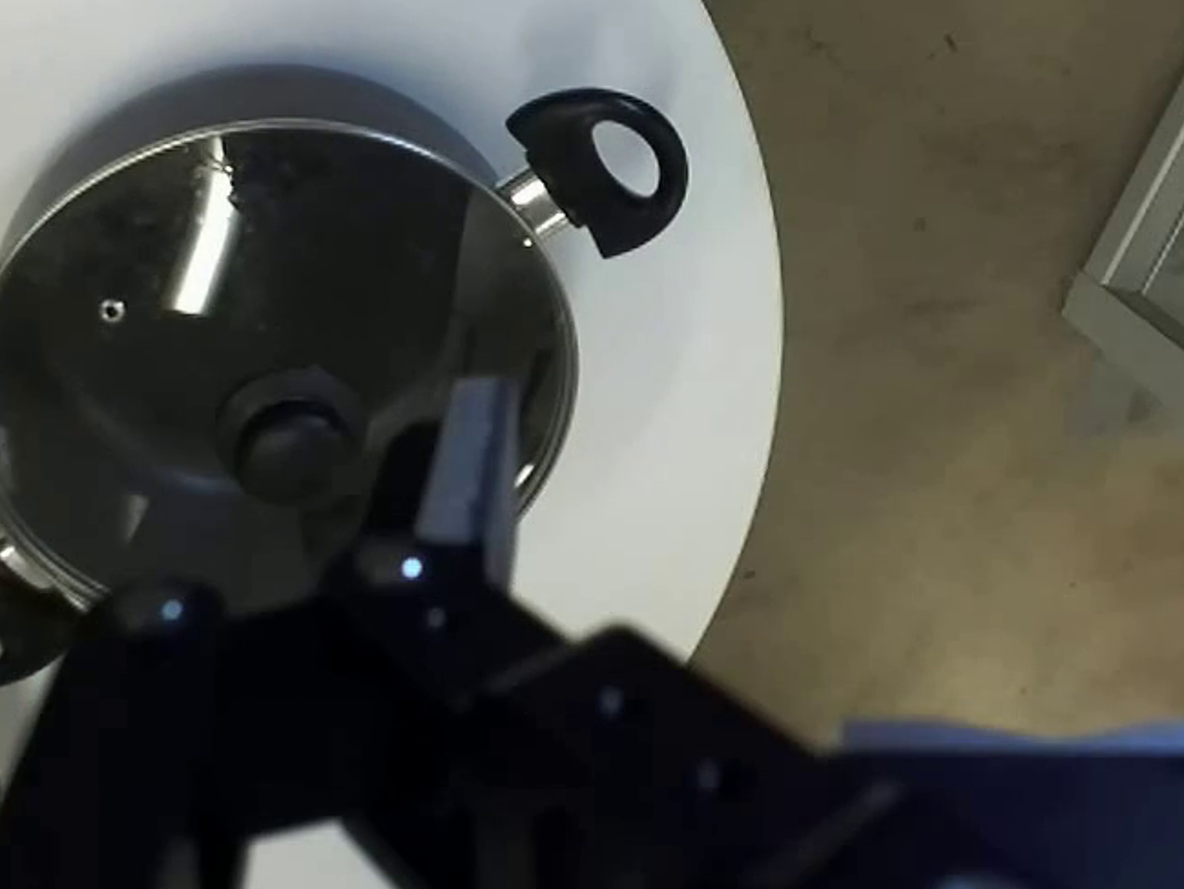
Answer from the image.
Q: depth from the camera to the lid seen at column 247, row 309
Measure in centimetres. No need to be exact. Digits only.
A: 52
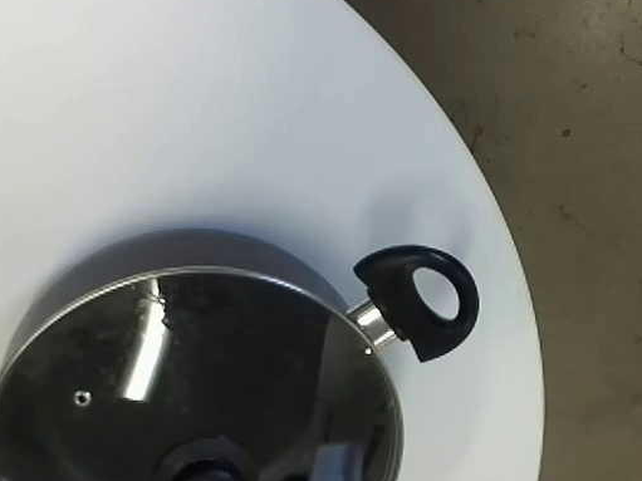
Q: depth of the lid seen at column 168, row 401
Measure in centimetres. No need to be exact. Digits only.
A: 52
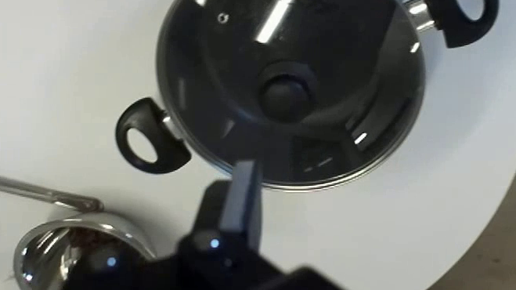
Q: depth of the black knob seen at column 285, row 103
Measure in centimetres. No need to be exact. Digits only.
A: 49
